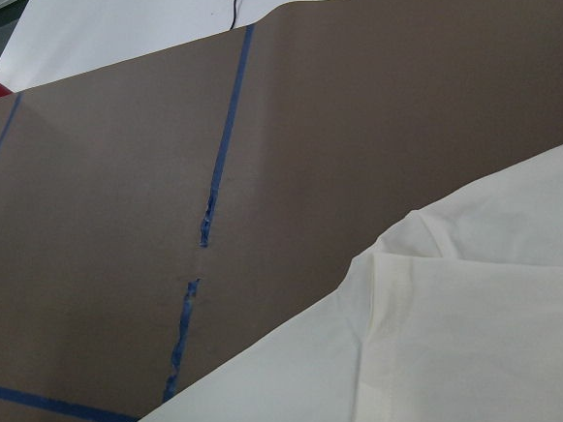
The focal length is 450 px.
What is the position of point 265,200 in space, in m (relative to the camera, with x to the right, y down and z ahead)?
(-0.013, -0.009, 0.376)

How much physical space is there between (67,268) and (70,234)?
0.040 metres

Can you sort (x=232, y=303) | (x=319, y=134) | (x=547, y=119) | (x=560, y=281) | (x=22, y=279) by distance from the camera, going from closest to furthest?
(x=560, y=281)
(x=547, y=119)
(x=232, y=303)
(x=319, y=134)
(x=22, y=279)

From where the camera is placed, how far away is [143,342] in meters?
0.370

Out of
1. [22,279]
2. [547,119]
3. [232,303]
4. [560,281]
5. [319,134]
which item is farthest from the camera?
[22,279]

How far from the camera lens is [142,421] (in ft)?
1.109

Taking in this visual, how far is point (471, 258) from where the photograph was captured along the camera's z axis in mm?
284

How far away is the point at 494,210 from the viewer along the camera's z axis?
290mm

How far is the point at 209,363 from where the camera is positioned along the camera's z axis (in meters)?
0.335

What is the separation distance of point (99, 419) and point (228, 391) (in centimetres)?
12.2

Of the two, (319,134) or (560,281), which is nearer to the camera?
(560,281)

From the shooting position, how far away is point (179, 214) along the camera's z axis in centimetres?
41.4

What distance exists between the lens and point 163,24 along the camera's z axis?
75.8 centimetres

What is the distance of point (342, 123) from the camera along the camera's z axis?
375mm

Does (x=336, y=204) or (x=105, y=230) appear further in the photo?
(x=105, y=230)

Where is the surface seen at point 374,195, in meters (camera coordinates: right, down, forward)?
(0.069, -0.011, 0.334)

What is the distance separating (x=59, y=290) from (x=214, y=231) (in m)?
0.183

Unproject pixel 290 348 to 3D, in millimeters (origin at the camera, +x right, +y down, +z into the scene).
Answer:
(6, 96, 311)

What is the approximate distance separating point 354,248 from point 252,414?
13.5 centimetres

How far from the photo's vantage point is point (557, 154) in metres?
0.287

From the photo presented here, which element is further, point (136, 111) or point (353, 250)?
point (136, 111)

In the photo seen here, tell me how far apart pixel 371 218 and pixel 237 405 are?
6.41 inches

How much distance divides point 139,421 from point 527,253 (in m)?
0.299
